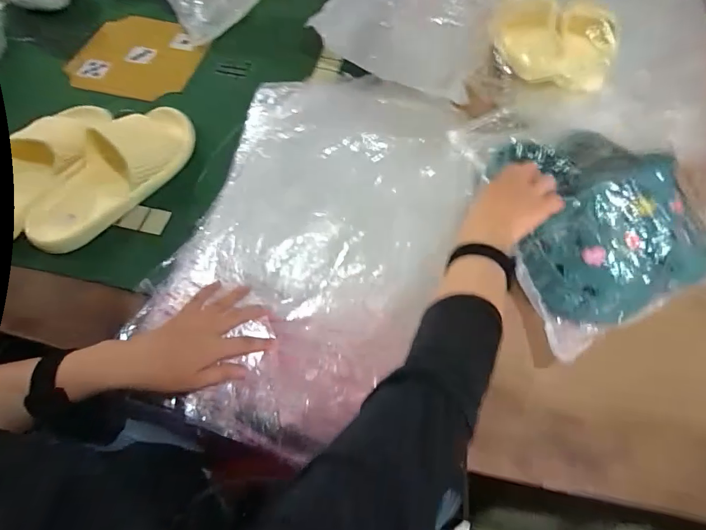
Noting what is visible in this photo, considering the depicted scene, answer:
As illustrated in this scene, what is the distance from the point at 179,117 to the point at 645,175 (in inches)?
24.76

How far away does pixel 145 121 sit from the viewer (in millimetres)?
616

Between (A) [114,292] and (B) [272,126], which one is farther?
(B) [272,126]

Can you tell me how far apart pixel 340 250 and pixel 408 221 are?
0.09 m

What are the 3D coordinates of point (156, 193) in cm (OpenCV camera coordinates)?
(-27.2, -10.0, 59.2)

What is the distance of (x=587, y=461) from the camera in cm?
46.6

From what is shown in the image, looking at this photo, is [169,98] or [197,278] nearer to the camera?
[197,278]

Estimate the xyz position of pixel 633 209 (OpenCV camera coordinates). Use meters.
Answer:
(0.323, -0.064, 0.491)

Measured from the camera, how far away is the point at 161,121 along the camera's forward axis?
0.62 meters

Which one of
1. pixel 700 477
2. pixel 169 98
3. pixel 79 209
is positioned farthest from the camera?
pixel 169 98

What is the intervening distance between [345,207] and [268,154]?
12.7 cm

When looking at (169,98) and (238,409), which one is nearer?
(238,409)

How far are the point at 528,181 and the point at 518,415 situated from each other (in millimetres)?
271

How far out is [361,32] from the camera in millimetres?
793

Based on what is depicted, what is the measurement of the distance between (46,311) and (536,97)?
0.74m

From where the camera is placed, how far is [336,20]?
0.80 m

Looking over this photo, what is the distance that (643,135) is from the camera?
65.4 cm

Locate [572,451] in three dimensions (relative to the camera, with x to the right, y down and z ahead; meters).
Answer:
(0.243, 0.206, 0.472)

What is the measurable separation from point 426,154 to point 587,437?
0.39m

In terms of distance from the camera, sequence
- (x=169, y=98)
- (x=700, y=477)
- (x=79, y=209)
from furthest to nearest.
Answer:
(x=169, y=98)
(x=79, y=209)
(x=700, y=477)

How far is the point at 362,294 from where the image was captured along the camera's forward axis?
0.50 meters

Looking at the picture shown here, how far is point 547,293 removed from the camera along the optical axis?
1.691ft

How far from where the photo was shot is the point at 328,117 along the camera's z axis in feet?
1.97
